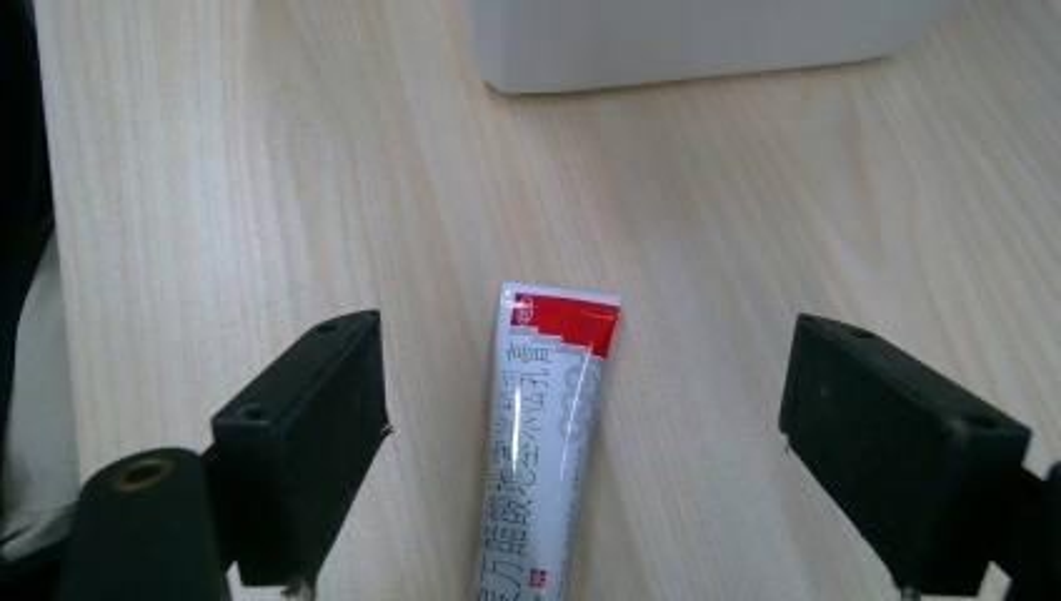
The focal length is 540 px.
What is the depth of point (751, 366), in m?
0.16
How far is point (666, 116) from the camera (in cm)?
18.3
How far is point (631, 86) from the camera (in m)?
0.18
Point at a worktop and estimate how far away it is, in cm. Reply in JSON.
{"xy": [754, 226], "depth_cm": 17.5}
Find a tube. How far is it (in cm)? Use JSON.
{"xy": [544, 439], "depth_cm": 13.4}
